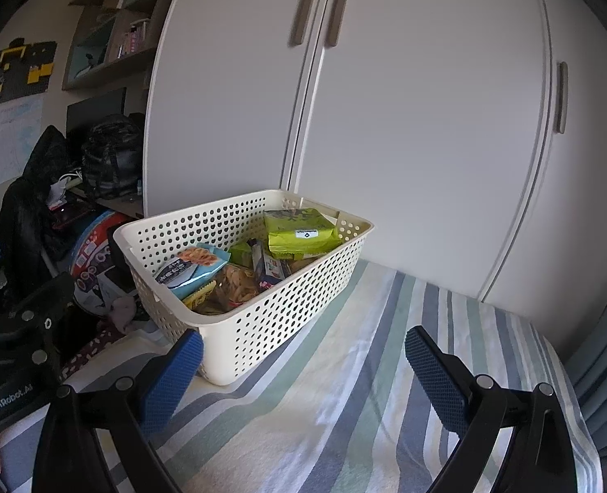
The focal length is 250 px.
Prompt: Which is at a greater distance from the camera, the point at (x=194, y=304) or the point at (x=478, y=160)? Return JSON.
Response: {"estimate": "point at (x=478, y=160)"}

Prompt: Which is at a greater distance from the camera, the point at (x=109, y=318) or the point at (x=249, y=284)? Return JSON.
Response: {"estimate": "point at (x=109, y=318)"}

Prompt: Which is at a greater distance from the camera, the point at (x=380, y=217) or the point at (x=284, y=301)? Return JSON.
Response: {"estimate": "point at (x=380, y=217)"}

